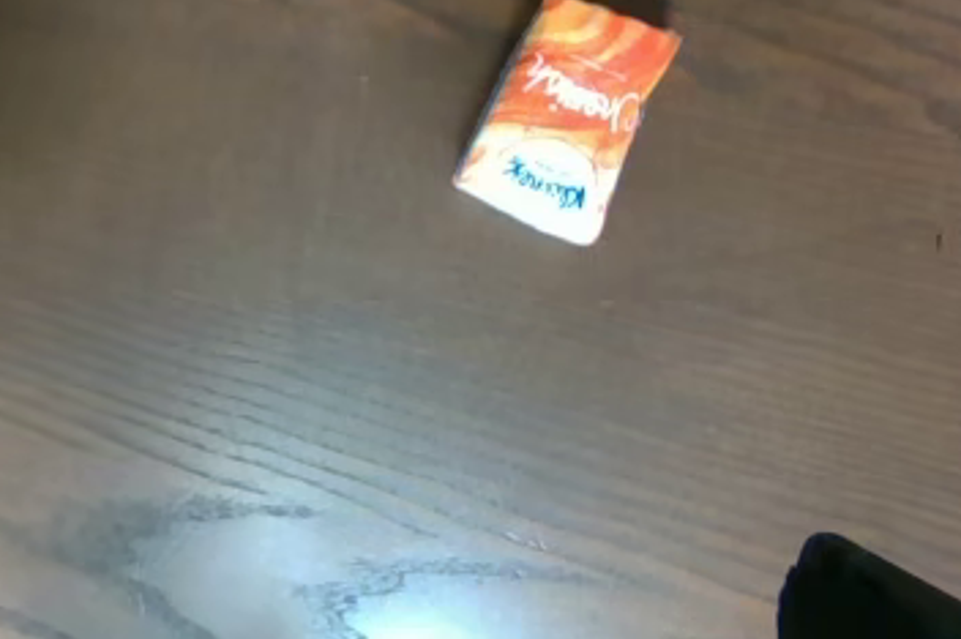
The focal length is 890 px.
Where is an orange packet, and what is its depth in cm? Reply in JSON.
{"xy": [539, 170], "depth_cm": 28.9}
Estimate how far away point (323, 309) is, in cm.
32.9
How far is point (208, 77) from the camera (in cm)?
33.2
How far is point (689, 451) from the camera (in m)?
0.317
